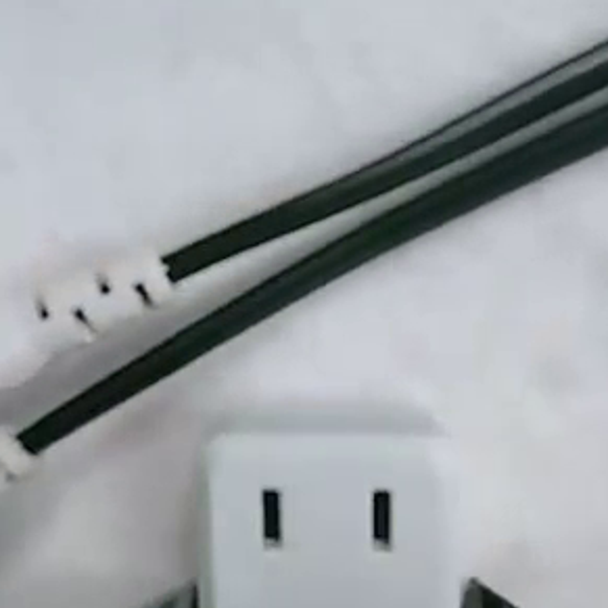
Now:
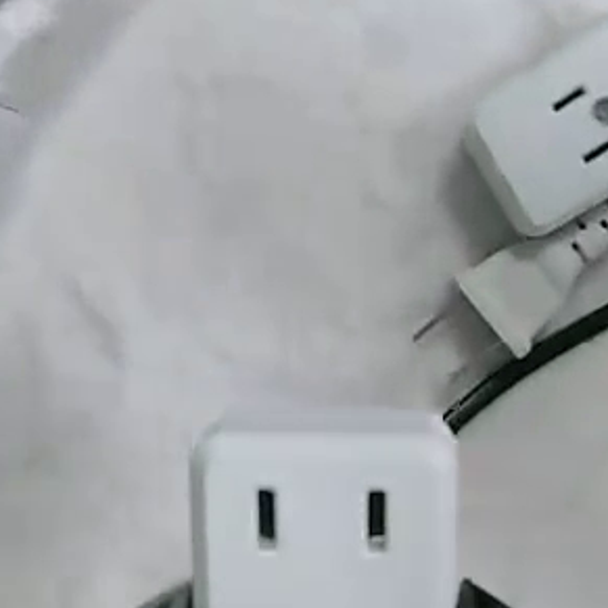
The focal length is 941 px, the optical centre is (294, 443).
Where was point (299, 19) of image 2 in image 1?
hidden
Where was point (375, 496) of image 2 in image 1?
moved
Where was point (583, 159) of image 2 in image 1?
out of view
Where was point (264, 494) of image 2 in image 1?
moved
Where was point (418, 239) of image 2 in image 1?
out of view
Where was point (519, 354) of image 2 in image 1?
out of view
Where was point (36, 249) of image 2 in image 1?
out of view
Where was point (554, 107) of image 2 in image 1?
out of view
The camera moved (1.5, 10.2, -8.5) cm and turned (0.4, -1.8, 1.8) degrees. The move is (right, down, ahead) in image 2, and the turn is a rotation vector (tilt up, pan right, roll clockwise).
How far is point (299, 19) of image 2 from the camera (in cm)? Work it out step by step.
Match in image 1: hidden, so can't triangulate
Depth ~ 20.8 cm
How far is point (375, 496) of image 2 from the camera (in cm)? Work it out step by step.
Match in image 1: it moved, so can't triangulate
Depth ~ 10.4 cm
